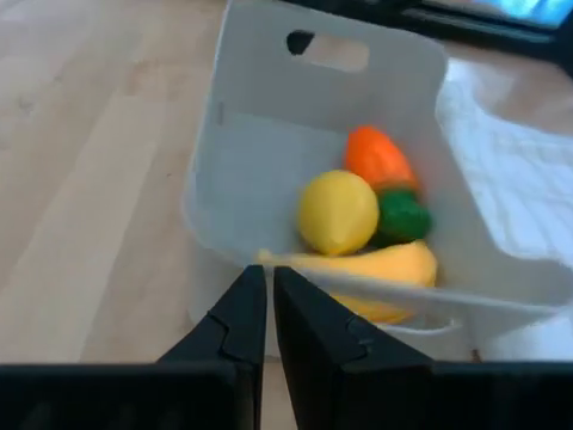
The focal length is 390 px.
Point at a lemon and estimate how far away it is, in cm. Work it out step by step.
Location: (338, 213)
Endpoints: (299, 213), (379, 213)
Apparent size = 379 - 299 = 80 px
Real size ≈ 4.1 cm
Depth = focal length × real size / apparent size = 390 × 4.1 / 80 = 20.0 cm
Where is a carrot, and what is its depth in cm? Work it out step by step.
Location: (375, 160)
Endpoints: (349, 139), (416, 189)
Apparent size = √((416 - 349)² + (189 - 139)²) = 84 px
Real size ≈ 5.2 cm
Depth = focal length × real size / apparent size = 390 × 5.2 / 84 = 24.1 cm
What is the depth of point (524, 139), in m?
0.320
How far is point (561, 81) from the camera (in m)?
0.433
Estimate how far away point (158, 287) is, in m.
0.195
